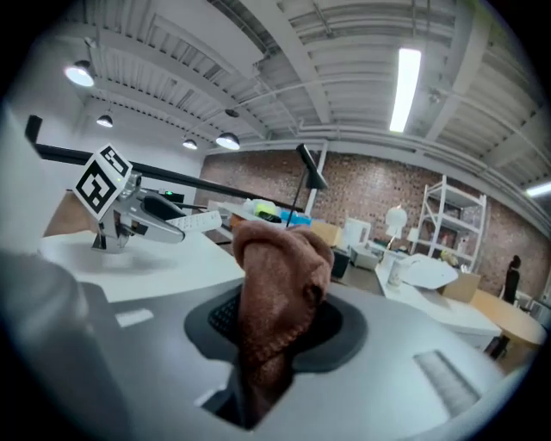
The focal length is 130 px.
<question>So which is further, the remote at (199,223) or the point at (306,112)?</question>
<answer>the point at (306,112)</answer>
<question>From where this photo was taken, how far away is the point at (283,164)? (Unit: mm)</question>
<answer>3135 mm</answer>
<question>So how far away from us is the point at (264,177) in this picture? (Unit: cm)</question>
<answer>342.2 cm</answer>
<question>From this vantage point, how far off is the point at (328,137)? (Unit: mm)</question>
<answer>2463 mm</answer>
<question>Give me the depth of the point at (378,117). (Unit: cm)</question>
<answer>162.6 cm</answer>
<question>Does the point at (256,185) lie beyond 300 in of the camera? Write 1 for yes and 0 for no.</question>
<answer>0</answer>
